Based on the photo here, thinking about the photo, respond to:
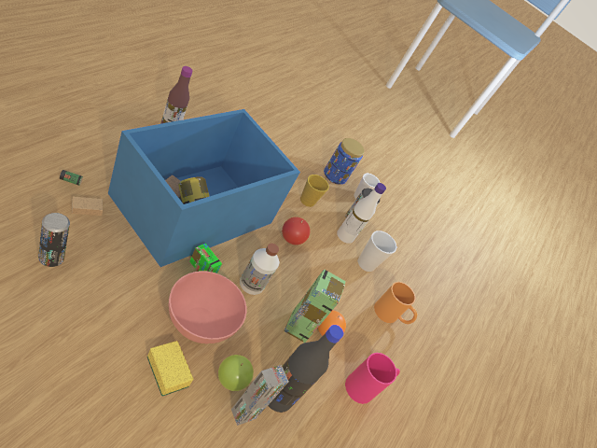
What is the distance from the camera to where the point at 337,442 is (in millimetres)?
1177

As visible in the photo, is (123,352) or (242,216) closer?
(123,352)

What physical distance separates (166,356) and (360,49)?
1.98 meters

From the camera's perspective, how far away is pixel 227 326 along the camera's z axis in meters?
1.24

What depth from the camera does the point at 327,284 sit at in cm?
121.0

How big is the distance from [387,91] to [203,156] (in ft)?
3.97

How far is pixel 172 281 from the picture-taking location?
4.198ft

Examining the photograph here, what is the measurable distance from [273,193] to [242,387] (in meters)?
0.51

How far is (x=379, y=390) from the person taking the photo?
1219 mm

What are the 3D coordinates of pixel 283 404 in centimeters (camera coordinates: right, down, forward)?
(-3.4, 39.7, 114.1)

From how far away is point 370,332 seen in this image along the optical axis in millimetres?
1428

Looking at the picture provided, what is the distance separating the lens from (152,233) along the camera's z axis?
4.166ft

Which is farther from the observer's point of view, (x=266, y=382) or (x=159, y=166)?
(x=159, y=166)

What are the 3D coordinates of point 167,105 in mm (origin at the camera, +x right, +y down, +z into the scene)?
(-388, -352, 1543)

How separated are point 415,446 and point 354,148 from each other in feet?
3.02

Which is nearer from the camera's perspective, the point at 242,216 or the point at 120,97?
the point at 242,216

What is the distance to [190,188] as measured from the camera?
1.35 m
